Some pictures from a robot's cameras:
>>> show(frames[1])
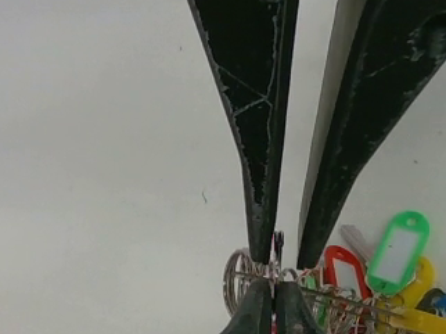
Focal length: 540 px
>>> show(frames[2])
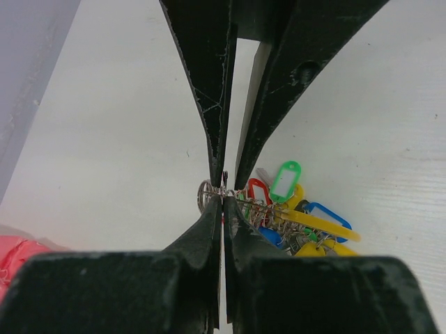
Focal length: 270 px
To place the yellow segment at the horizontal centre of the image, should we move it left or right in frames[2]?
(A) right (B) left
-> (B) left
